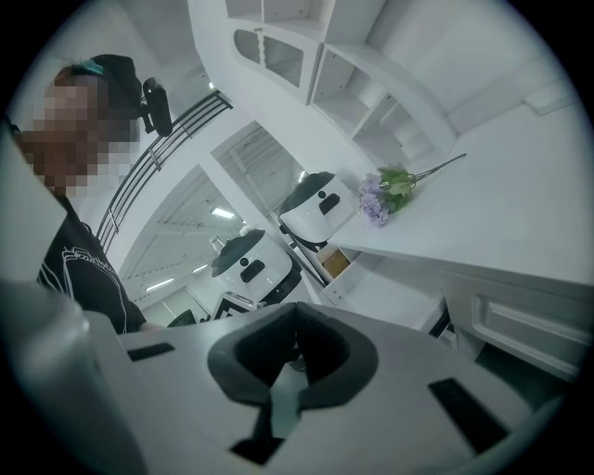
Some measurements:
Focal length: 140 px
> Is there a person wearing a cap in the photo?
Yes, a person in a dark cap is on the left side.
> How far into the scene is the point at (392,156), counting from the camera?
50.8 cm
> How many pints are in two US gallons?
There are 16 US pints in two US gallons.
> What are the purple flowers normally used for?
Decorating a room.
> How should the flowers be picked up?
Gently by the stem, without crushing the petals.
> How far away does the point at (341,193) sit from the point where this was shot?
91.7 cm
